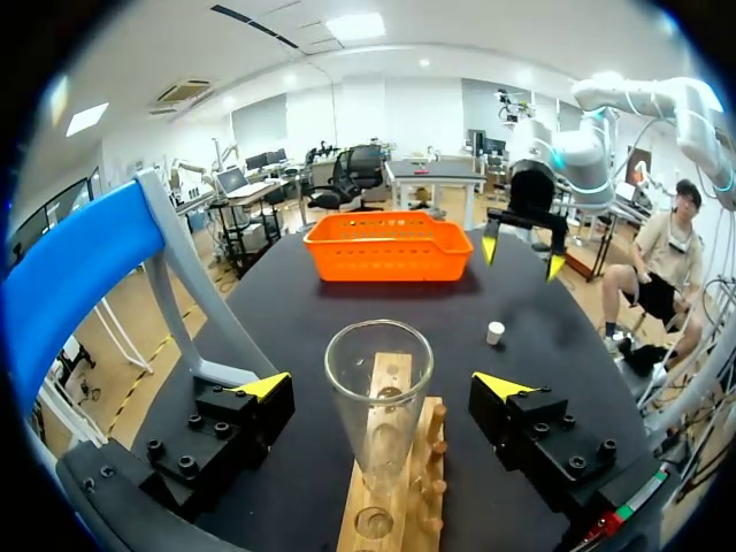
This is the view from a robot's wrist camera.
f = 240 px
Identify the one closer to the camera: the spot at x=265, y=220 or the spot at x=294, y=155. spot at x=265, y=220
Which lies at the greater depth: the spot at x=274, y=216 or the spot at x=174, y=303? spot at x=274, y=216
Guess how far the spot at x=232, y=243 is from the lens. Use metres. 2.04
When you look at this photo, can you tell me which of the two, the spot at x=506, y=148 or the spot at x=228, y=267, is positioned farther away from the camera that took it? spot at x=506, y=148
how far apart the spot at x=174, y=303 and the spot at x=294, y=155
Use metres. 5.65
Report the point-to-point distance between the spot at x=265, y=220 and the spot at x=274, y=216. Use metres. 0.14
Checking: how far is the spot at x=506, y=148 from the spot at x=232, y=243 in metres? 5.19
